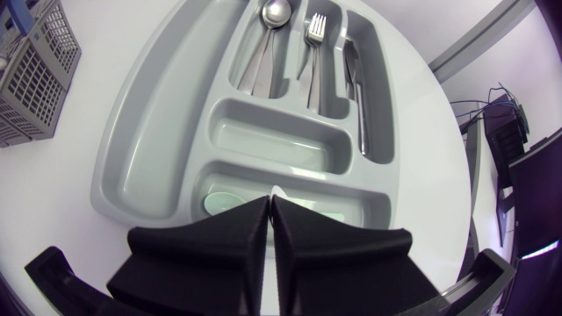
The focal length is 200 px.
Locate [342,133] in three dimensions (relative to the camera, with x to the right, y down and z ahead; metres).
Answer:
(0.064, -0.013, 0.178)

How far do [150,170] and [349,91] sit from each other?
0.828 feet

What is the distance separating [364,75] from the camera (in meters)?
0.263

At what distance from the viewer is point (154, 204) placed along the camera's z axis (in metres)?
0.151

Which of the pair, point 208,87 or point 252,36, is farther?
point 252,36

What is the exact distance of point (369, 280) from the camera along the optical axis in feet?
0.117

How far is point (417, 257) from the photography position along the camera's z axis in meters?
0.207

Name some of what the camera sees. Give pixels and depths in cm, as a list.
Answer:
- steel knife (356, 88): 25.5 cm
- steel fork (313, 39): 26.4 cm
- steel spoon (262, 44): 23.7 cm

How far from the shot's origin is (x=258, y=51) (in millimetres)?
230

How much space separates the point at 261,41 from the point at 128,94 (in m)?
0.179

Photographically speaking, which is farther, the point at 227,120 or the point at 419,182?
the point at 419,182

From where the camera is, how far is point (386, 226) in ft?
0.565

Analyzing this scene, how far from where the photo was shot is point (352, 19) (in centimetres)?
26.6

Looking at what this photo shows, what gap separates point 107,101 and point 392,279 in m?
0.267

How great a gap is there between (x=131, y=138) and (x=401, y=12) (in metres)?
0.796

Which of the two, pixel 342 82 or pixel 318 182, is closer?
pixel 318 182

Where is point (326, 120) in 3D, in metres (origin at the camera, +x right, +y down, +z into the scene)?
(0.047, -0.024, 0.173)

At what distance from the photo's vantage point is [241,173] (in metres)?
0.161
